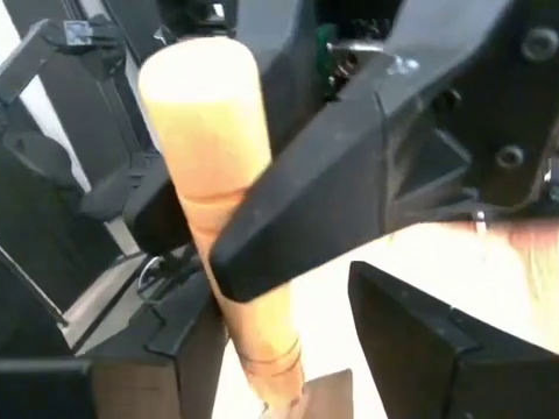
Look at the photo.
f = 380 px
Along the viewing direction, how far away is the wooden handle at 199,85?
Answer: Close to 5.5cm.
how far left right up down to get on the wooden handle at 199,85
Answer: The offset is 1.9cm to the left and 5.3cm up.
